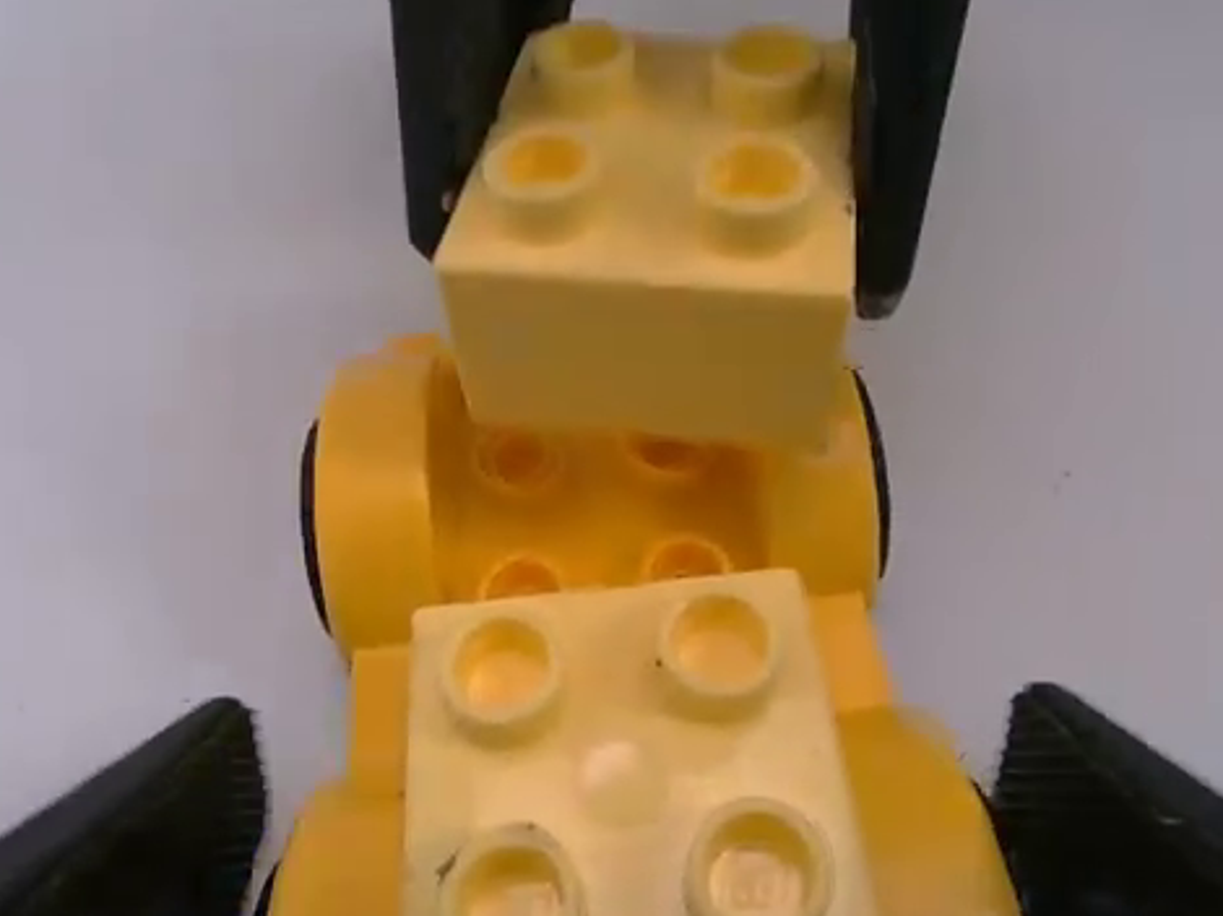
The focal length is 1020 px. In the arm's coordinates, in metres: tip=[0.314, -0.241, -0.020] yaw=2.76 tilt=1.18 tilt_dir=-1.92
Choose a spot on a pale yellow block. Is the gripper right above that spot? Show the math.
Pale yellow block: pixel (628, 779)
Going straight down, the gripper lands at: (633, 747)
Offset right in the picture ≈ 0.001 m
Offset up in the picture ≈ -0.010 m
Picture right, in the arm's axes = (cos(yaw), sin(yaw)) = (cos(2.76), sin(2.76)) = (-0.928, 0.372)
Picture up, in the arm's axes = (-sin(yaw), cos(yaw)) = (-0.372, -0.928)
Move = offset right × picture right + offset up × picture up = 0.001 × (-0.928, 0.372) + (-0.010) × (-0.372, -0.928) = (0.003, 0.010) m
New position = tip + move = (0.314, -0.241) + (0.003, 0.010) = (0.317, -0.231) m
Length of the move = √(0.003² + 0.010²) = 0.010 m
Lined up (within 0.02 m)? 0.010 < 0.02, so yes
